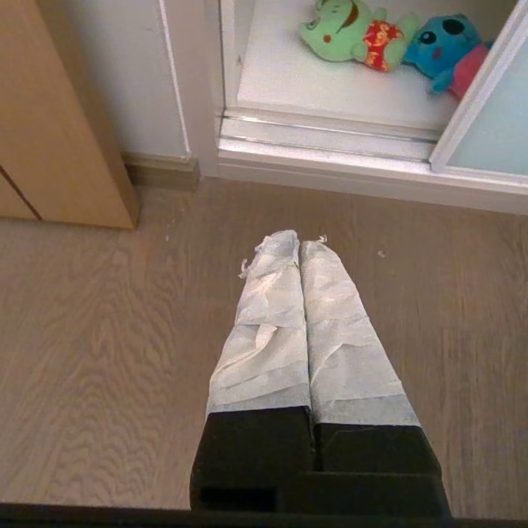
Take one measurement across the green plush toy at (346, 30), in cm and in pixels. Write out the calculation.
True size ≈ 17.8 cm
Edges: (307, 23), (407, 42)
Size in pixels = √((407 - 307)² + (42 - 23)²) = 102 px
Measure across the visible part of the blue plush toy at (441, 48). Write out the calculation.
True size ≈ 9.1 cm
Edges: (417, 31), (459, 61)
Size in pixels = √((459 - 417)² + (61 - 31)²) = 52 px
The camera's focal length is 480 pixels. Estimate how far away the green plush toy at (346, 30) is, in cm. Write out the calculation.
Depth = focal length × true size / size in pixels = 480 × 17.8 / 102 = 83.8 cm
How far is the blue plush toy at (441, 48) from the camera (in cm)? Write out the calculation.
Depth = focal length × true size / size in pixels = 480 × 9.1 / 52 = 84.0 cm
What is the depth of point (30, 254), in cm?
81.4
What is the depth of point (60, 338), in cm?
75.6
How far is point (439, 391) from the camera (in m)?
0.732
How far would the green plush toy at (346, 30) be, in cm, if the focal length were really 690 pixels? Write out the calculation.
Depth = focal length × true size / size in pixels = 690 × 17.8 / 102 = 120.4 cm
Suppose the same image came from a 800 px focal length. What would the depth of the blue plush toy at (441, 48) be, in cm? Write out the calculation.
Depth = focal length × true size / size in pixels = 800 × 9.1 / 52 = 140.0 cm
